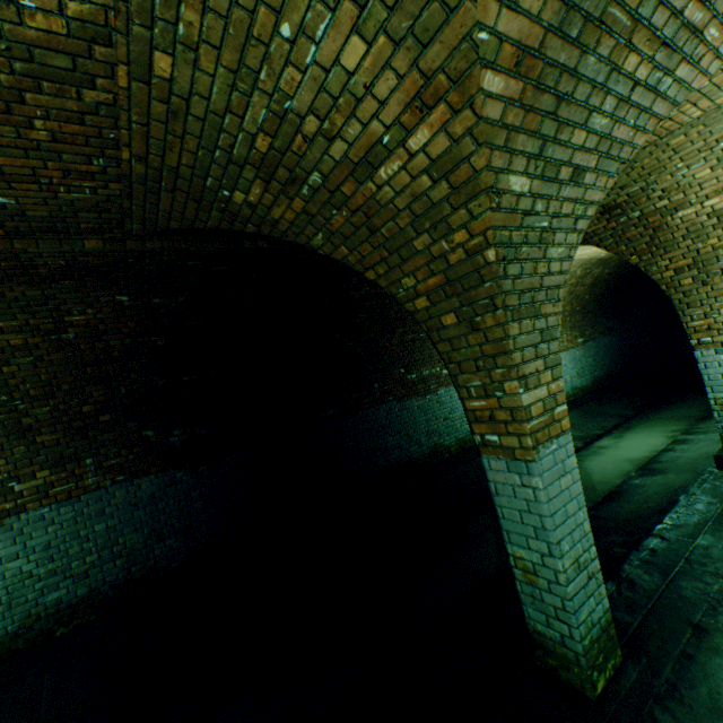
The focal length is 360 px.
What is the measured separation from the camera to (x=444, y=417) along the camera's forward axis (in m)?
8.74

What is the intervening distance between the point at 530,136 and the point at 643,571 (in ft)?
14.0

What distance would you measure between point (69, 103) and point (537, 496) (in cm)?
357

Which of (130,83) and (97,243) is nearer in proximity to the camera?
(130,83)

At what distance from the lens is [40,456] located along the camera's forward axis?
4.78 meters

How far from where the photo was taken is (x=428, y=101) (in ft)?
5.53

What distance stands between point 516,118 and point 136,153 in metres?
2.31

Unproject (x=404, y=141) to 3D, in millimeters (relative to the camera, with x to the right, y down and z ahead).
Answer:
(228, -1154, 1898)

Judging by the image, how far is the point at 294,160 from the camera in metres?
2.27

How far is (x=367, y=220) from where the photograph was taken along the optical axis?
246 cm

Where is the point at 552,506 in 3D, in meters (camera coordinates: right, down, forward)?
(1.27, 0.96, 2.39)

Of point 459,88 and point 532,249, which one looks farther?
point 532,249

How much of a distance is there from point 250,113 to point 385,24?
2.95ft

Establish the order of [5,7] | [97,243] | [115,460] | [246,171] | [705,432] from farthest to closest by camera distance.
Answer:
[705,432] > [115,460] > [97,243] > [246,171] > [5,7]

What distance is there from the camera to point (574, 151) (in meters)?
2.13

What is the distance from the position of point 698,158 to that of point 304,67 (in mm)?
4940

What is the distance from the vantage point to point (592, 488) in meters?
6.82

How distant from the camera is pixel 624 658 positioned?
2562mm

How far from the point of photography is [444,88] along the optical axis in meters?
1.62

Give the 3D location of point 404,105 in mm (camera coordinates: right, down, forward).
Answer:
(210, -1235, 1745)

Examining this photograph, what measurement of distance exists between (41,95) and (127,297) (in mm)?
2984

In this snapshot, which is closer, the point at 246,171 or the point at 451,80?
the point at 451,80

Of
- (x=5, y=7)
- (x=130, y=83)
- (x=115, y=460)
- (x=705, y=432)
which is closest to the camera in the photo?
(x=5, y=7)
